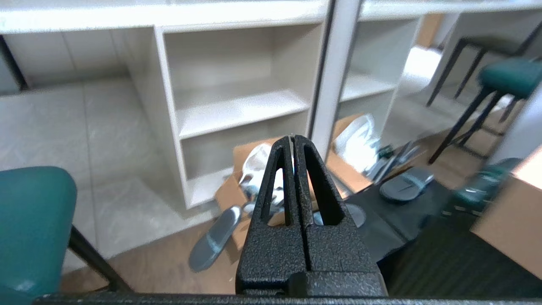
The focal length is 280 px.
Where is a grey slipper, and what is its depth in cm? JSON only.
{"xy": [208, 248], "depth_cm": 97.2}
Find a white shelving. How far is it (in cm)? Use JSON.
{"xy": [362, 85], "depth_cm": 132.4}
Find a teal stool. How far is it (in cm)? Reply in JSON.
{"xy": [38, 189], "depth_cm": 48.9}
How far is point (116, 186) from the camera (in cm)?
130.9
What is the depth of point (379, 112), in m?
1.532
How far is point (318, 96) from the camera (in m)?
1.104
